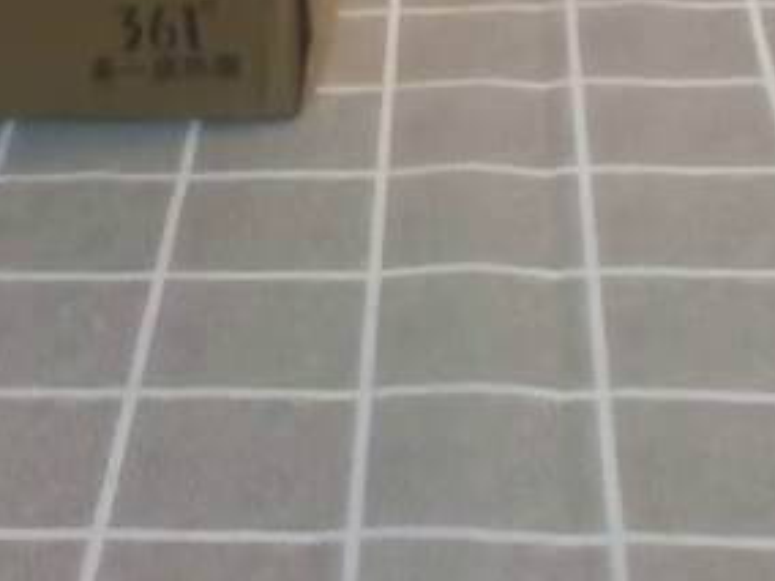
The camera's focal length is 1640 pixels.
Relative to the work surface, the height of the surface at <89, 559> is zero centimetres.
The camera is twenty-three centimetres above the work surface.
